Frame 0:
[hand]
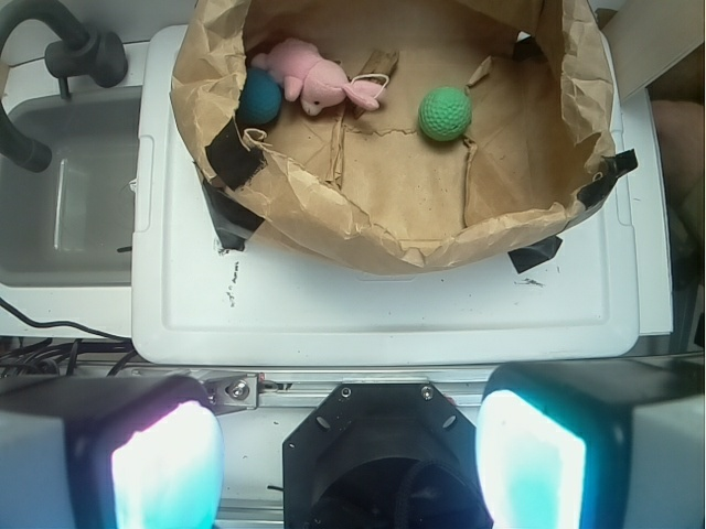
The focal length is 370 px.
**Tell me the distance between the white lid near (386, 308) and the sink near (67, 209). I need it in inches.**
around 12.5 inches

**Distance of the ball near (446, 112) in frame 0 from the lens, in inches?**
around 10.3 inches

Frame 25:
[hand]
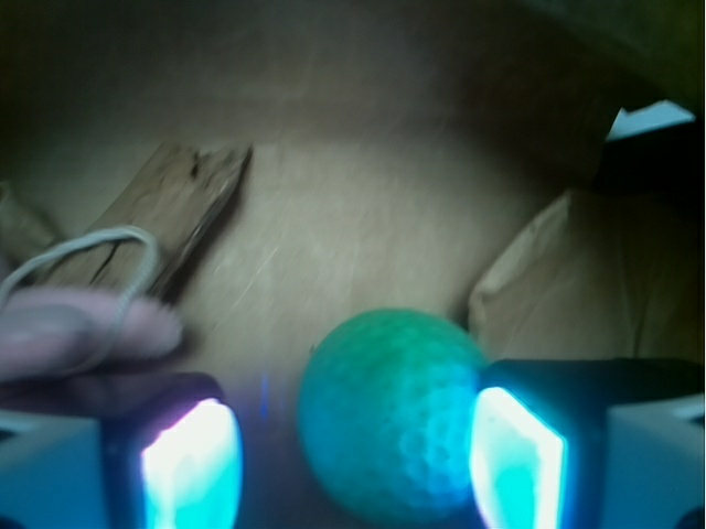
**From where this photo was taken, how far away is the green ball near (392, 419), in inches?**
around 2.4 inches

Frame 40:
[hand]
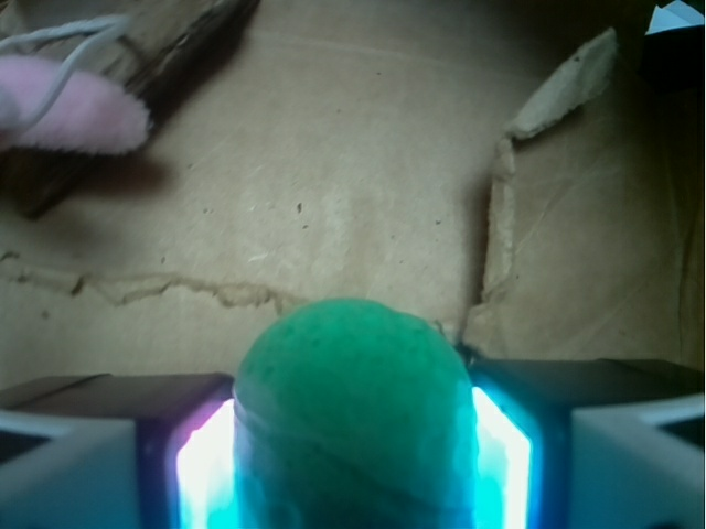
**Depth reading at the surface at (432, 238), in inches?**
around 3.0 inches

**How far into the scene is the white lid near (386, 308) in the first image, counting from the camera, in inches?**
around 11.4 inches

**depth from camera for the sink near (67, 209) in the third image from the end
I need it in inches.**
around 13.3 inches

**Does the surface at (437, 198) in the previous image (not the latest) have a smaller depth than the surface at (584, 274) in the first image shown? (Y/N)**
Y

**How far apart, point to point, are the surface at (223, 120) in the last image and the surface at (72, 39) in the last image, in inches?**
around 1.2 inches

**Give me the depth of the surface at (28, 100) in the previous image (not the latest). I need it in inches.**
around 3.2 inches

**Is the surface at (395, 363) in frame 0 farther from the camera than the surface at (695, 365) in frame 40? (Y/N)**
Y

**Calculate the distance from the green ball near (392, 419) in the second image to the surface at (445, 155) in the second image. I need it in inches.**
around 2.8 inches

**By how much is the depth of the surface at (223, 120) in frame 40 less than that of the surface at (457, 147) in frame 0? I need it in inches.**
8.7 inches

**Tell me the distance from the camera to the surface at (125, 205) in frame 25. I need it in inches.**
around 3.0 inches

